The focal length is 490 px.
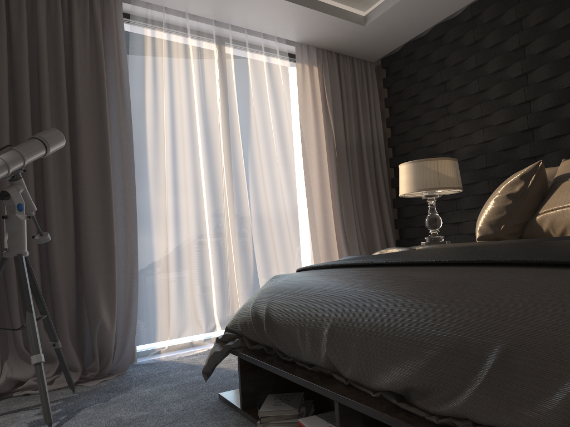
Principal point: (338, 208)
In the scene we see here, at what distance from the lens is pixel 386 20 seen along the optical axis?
13.2 feet

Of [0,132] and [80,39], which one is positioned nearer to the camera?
[0,132]

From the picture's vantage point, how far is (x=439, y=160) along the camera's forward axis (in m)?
3.40

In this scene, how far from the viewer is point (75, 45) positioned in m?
3.09

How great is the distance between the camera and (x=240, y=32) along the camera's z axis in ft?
13.1

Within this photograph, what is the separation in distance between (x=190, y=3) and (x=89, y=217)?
5.57ft

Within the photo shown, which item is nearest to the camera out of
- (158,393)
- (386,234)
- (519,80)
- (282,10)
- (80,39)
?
(158,393)

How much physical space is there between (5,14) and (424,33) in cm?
318

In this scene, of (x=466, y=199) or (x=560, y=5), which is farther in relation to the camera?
(x=466, y=199)

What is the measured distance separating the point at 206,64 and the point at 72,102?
3.33 ft

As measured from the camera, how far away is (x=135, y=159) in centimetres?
334

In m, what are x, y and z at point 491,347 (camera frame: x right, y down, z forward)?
(0.30, 0.28, 0.98)

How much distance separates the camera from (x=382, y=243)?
462 cm

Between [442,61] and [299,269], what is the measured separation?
2.65 meters

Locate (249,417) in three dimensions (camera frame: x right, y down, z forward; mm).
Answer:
(-359, 842, 1968)

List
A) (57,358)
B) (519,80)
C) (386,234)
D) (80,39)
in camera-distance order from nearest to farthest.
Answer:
(57,358) < (80,39) < (519,80) < (386,234)

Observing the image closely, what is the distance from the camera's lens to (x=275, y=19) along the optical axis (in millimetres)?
3878

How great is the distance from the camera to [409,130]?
4.52 metres

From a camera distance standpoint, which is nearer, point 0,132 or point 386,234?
point 0,132

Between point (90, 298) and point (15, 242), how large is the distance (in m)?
0.72

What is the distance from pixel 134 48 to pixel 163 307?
71.1 inches

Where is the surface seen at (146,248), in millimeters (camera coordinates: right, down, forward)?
(-1308, 274, 3332)

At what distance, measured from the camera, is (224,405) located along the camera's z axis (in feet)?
7.24
